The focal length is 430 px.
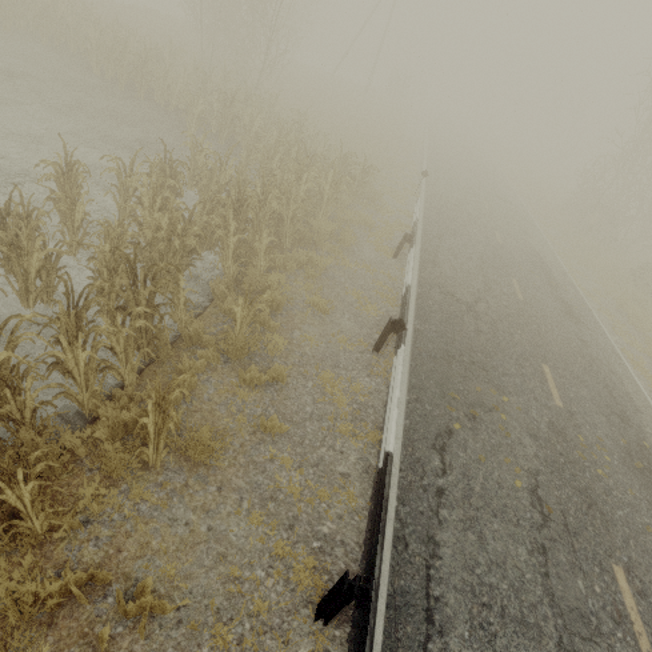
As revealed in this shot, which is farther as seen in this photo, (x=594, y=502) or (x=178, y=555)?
(x=594, y=502)

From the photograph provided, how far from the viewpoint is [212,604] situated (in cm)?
429

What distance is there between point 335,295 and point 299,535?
575 cm

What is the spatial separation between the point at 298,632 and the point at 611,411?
9058 millimetres

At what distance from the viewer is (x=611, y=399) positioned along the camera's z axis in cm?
1045

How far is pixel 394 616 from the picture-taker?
4.72 meters

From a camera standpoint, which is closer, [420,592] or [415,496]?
[420,592]

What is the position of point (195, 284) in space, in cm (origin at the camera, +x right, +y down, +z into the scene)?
(-265, -85, 879)

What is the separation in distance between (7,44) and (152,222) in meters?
14.5

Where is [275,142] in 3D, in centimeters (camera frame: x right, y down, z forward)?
(-151, -557, 1287)

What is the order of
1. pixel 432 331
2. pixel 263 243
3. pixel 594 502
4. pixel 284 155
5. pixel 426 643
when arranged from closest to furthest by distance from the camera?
pixel 426 643 < pixel 594 502 < pixel 263 243 < pixel 432 331 < pixel 284 155

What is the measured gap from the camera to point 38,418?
5.53 metres

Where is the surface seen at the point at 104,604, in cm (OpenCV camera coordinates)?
(-205, 258, 408)

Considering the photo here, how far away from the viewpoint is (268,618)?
4.45 m

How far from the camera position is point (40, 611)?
380 centimetres

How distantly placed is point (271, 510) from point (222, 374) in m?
2.31

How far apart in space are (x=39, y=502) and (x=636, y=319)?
19.7 meters

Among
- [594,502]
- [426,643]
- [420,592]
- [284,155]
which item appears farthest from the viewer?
[284,155]

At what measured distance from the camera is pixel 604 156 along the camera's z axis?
26.2 metres

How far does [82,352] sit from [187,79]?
14.8 metres

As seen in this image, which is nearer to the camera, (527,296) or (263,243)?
(263,243)

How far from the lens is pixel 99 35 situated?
606 inches
